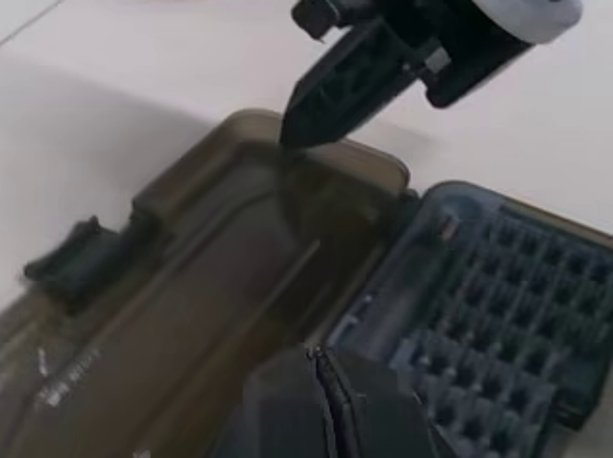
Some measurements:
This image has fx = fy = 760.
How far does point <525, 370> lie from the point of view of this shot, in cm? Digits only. 23.4
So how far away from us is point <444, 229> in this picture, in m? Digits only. 0.277
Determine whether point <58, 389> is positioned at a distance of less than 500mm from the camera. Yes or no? Yes
